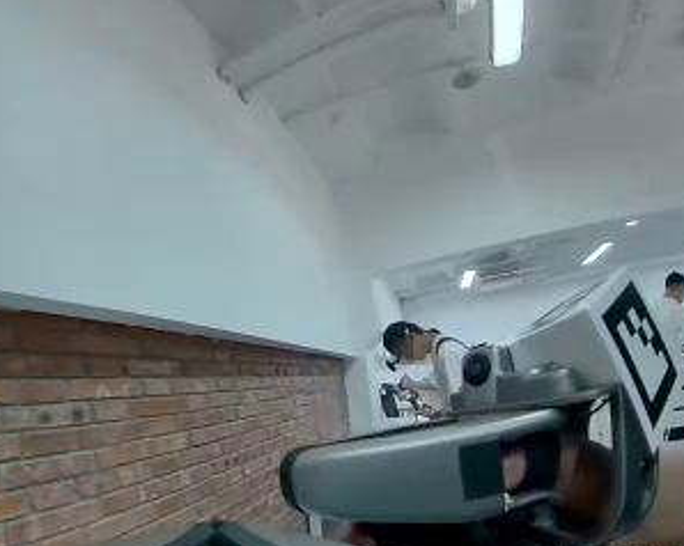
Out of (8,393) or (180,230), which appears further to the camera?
(180,230)

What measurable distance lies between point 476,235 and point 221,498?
2.72m

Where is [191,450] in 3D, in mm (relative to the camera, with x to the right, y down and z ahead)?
(-440, 551, 903)

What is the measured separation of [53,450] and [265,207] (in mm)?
1412

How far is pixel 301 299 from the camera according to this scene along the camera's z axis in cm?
185.4

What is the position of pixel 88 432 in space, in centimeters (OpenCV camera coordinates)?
(-55.8, 35.4, 57.7)

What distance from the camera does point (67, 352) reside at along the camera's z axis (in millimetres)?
596

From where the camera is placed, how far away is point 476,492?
0.322ft

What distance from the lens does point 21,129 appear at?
0.50m

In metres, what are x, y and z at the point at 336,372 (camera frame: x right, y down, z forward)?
(-0.022, 0.770, 2.693)

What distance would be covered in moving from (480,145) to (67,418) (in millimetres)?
3454

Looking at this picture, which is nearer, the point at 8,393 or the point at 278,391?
the point at 8,393

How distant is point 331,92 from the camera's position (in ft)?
7.84

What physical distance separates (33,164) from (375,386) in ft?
9.48

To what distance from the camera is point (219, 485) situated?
98.0 centimetres

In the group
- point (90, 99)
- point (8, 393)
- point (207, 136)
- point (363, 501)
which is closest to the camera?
point (363, 501)

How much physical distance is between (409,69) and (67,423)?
104.45 inches

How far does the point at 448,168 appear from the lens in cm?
317.2

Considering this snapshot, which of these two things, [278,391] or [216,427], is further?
[278,391]

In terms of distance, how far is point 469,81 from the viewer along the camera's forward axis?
2.34m

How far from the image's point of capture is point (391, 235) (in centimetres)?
318.3

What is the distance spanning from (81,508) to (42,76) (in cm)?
103.2

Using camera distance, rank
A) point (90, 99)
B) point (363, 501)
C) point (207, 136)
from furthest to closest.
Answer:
1. point (207, 136)
2. point (90, 99)
3. point (363, 501)
